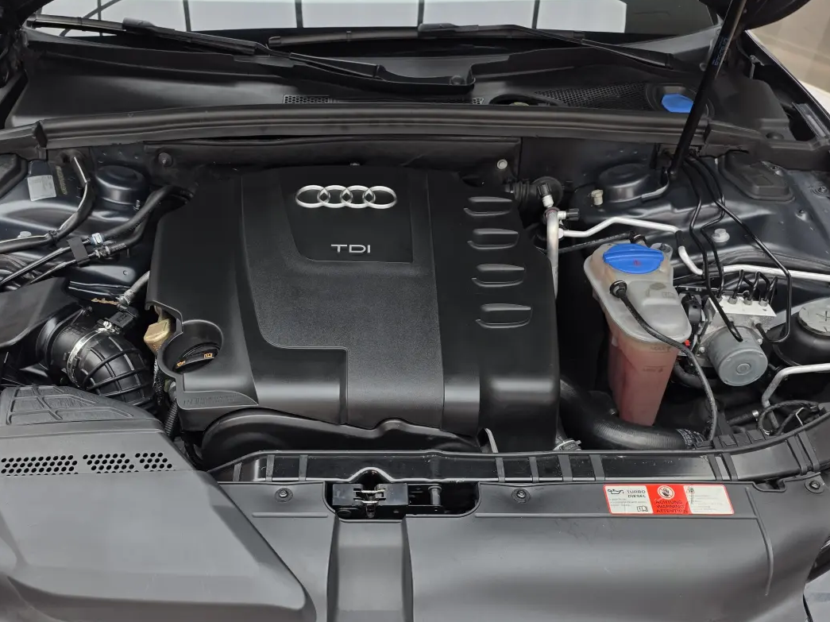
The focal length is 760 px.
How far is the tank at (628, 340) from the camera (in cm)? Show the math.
Opposite edges: (613, 243), (653, 423)
Actual size ≈ 29.0 cm
Size in pixels = sqrt((653 - 613)^2 + (423 - 243)^2) = 184 px
Depth = focal length * actual size / size in pixels = 760 * 29.0 / 184 = 119.8 cm
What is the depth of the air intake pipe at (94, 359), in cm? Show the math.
Opposite edges: (39, 333), (153, 382)
Actual size ≈ 17.7 cm
Size in pixels = sqrt((153 - 39)^2 + (382 - 333)^2) = 124 px
Depth = focal length * actual size / size in pixels = 760 * 17.7 / 124 = 108.5 cm
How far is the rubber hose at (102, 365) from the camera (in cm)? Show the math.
Opposite edges: (37, 338), (153, 386)
Actual size ≈ 17.8 cm
Size in pixels = sqrt((153 - 37)^2 + (386 - 338)^2) = 126 px
Depth = focal length * actual size / size in pixels = 760 * 17.8 / 126 = 107.4 cm
